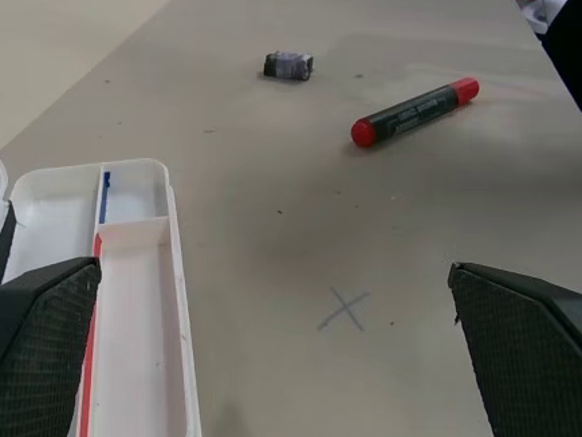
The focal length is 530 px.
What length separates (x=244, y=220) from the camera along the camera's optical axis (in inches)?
9.92

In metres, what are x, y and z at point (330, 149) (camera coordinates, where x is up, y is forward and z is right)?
(0.040, 0.314, 0.022)

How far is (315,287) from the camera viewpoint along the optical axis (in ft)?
0.71

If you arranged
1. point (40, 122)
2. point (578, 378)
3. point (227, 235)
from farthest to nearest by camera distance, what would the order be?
point (40, 122) > point (227, 235) > point (578, 378)

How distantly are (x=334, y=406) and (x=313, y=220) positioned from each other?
0.10 m

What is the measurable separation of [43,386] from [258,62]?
383 mm

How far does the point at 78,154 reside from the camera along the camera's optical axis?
294 mm

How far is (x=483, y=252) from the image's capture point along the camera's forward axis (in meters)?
0.24

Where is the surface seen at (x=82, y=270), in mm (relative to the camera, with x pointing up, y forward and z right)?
(-9, 92, -37)

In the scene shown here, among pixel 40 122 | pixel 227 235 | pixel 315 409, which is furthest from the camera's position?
pixel 40 122

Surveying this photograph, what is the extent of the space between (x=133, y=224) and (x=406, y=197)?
13.5cm

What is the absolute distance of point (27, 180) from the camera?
9.71 inches

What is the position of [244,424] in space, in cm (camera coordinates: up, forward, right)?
(-6.7, 16.7, -1.5)

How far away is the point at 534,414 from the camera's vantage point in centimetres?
7.6

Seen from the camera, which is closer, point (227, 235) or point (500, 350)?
point (500, 350)

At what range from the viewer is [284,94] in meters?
0.38

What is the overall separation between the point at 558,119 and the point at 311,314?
0.24 metres

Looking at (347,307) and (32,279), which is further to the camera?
(347,307)

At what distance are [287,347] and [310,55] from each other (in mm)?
266

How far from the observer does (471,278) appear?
0.10 metres

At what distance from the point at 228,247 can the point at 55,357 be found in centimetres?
16.3

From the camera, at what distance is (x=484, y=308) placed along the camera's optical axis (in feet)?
0.30

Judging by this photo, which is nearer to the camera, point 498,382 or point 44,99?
point 498,382
